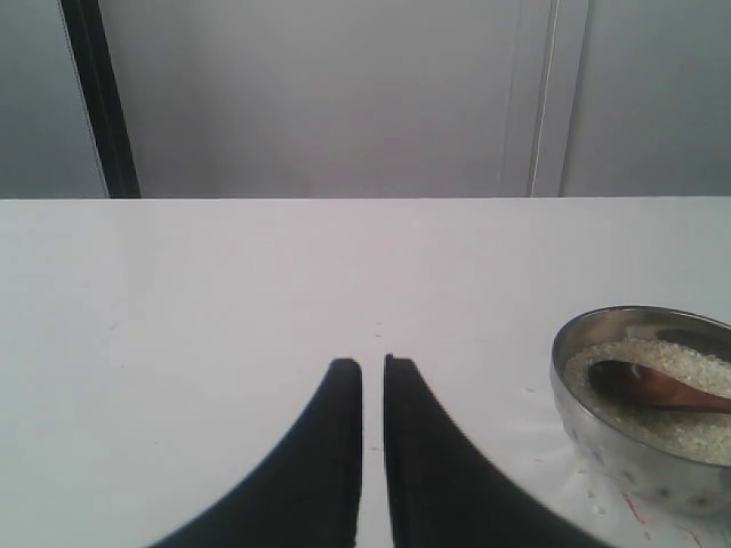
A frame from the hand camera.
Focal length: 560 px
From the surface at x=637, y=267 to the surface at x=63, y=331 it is 51 cm.
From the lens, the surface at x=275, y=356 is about 42 cm away.
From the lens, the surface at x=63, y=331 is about 46 cm away.
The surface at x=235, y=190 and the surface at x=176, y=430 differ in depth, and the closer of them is the surface at x=176, y=430.
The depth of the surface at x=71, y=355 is 43 cm.
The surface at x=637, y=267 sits 54 cm from the camera.
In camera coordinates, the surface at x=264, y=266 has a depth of 56 cm.
